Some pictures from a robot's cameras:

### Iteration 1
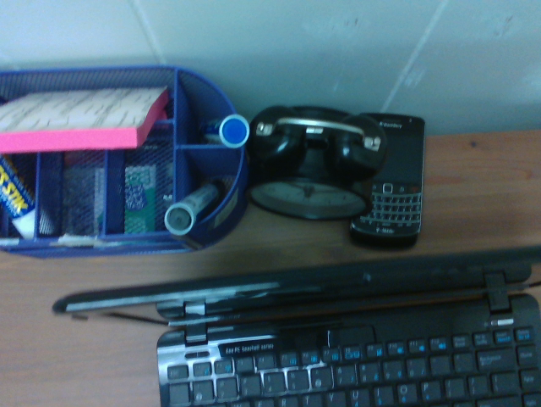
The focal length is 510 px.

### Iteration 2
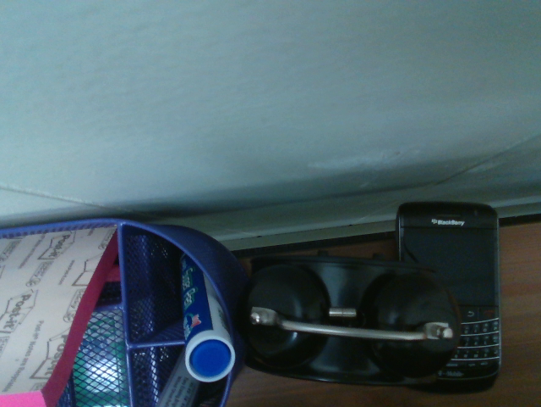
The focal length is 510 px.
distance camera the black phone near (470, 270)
0.293 metres
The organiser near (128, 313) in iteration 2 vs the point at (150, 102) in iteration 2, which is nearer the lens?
The point at (150, 102) in iteration 2
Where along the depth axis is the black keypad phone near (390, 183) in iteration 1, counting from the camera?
0.412 metres
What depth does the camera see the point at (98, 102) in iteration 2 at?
0.094 metres
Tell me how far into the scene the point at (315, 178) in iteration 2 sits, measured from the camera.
0.227 metres
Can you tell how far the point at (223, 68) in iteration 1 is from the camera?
0.359 metres
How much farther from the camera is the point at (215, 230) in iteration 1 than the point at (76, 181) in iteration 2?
0.197 metres
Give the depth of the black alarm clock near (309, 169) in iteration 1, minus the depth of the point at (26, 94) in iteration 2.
0.240 metres
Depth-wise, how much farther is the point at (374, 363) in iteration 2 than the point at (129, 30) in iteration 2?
0.142 metres
